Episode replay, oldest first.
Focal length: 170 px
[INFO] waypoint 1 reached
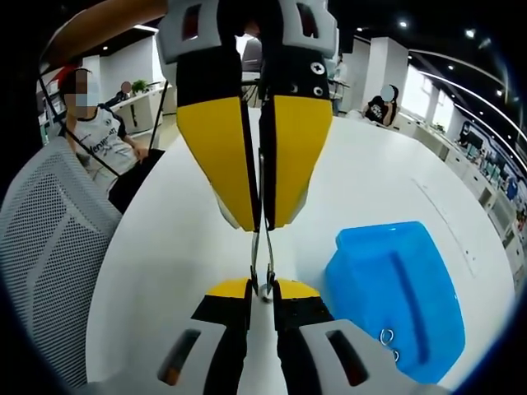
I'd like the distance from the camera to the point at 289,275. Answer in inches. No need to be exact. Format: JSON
{"estimate_in": 6}
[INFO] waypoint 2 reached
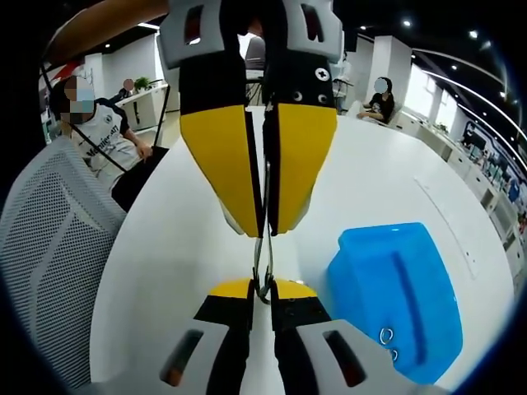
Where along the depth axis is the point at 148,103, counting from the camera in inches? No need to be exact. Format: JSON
{"estimate_in": 89}
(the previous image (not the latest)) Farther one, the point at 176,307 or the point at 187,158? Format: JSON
{"estimate": "point at 187,158"}
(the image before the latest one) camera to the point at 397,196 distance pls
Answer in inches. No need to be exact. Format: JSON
{"estimate_in": 10}
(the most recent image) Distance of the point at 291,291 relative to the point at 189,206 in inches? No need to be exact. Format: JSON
{"estimate_in": 7}
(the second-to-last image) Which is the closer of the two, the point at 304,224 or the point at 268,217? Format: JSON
{"estimate": "point at 268,217"}
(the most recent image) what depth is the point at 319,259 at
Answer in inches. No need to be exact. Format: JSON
{"estimate_in": 6}
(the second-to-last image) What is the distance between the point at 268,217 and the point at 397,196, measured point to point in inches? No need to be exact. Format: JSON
{"estimate_in": 12}
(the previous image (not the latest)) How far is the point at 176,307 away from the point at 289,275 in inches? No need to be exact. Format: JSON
{"estimate_in": 4}
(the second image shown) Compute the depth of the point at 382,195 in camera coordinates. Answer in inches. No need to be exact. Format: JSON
{"estimate_in": 10}
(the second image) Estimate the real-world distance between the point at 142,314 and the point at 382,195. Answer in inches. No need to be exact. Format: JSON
{"estimate_in": 14}
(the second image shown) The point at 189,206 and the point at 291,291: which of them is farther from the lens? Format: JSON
{"estimate": "point at 189,206"}
